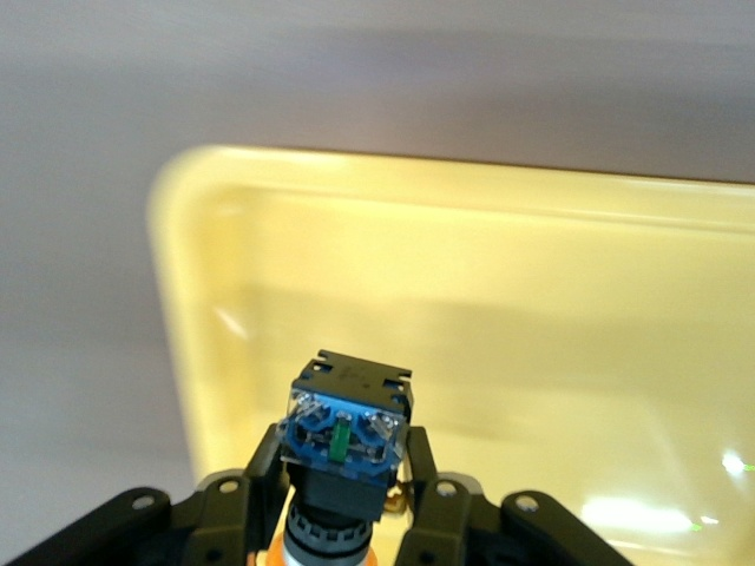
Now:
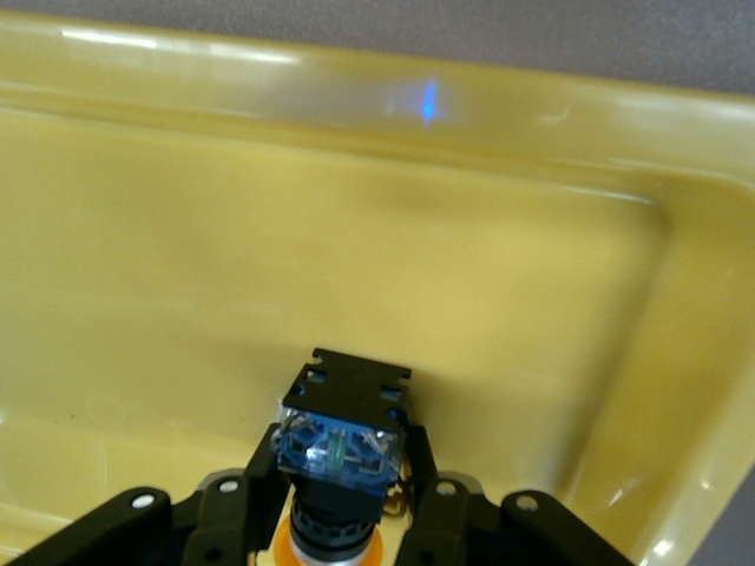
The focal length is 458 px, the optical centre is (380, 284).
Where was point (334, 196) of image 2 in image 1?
[715, 258]
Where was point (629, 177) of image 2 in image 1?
out of view
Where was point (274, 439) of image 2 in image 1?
on the gripper
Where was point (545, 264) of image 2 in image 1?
out of view
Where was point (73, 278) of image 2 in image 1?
[493, 319]
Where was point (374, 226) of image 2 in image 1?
[739, 276]
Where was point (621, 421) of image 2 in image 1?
out of view
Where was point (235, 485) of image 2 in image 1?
on the gripper
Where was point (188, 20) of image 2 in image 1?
[646, 158]
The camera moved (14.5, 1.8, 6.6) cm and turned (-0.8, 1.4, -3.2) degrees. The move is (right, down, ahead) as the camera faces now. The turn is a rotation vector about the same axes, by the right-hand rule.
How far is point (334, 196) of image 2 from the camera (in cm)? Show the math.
Same point in image 1: (715, 258)
Lens distortion: small
Corrected for the turn = (715, 258) rotated by (0.8, -1.4, 3.2) degrees = (699, 270)
Disparity in x = 699 - 334 = 365 px
Pixels from centre = 699 - 380 = 319 px
Depth = (focal length * move right - pixels from centre * move ahead) / disparity = (458 * 14.5 - 319 * 6.6) / 365 = (6641 - 2105.4) / 365 = 4535.6 / 365 = 12.4 cm
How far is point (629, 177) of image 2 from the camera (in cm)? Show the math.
Same point in image 1: out of view, so can't triangulate
Depth by eye ~ 10.3 cm
